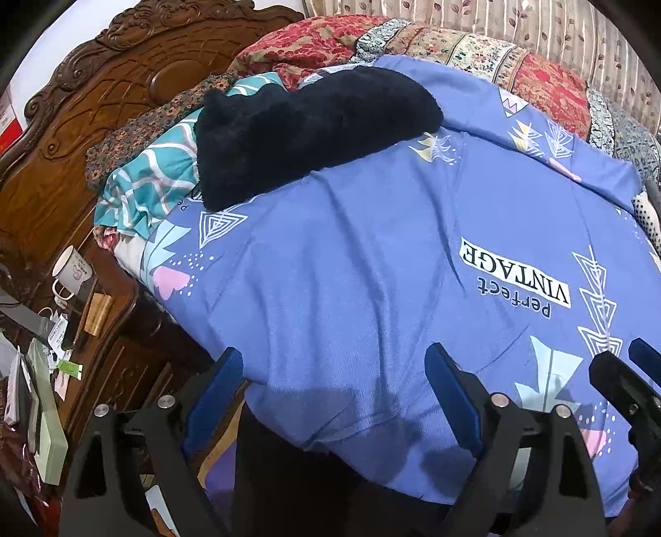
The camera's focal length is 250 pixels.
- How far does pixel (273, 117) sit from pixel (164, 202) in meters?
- ~0.255 m
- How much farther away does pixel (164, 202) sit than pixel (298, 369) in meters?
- ~0.173 m
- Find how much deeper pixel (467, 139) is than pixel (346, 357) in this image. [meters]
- ~0.170 m
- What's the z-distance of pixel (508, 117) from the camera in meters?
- ~0.377 m
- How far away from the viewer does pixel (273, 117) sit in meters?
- ~0.351 m
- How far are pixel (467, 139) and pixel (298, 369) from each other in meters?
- ~0.487 m
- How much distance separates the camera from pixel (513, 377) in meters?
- ~0.181 m
